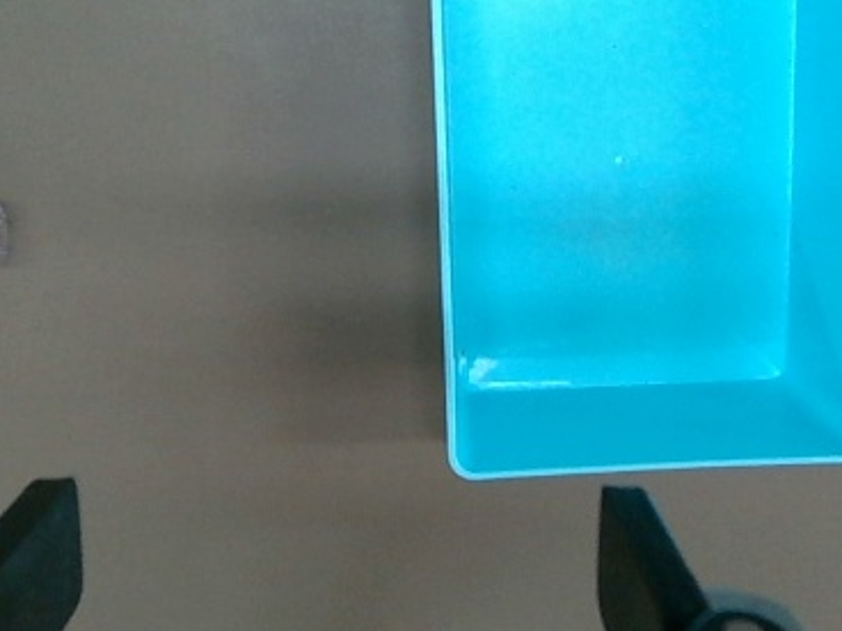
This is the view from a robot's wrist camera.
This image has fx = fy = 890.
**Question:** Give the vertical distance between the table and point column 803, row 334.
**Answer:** Approx. 2.8 cm.

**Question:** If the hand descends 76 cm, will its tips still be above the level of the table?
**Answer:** No.

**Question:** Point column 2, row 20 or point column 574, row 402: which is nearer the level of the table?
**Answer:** Point column 2, row 20.

